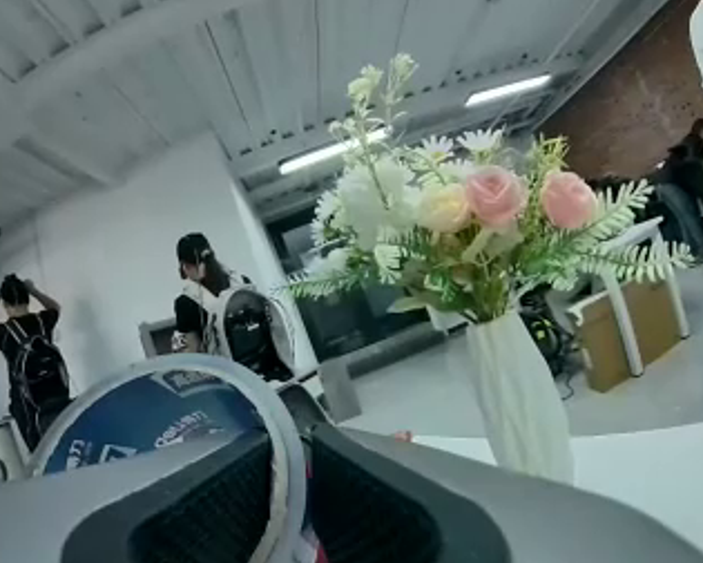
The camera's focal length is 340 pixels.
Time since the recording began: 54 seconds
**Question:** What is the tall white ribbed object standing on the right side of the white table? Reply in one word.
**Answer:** Vase

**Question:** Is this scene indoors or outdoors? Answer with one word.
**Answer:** Indoors

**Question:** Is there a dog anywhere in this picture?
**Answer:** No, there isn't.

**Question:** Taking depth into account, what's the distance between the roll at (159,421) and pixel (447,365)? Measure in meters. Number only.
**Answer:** 3.89

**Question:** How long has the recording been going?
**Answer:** The recording has been going for 54 seconds.

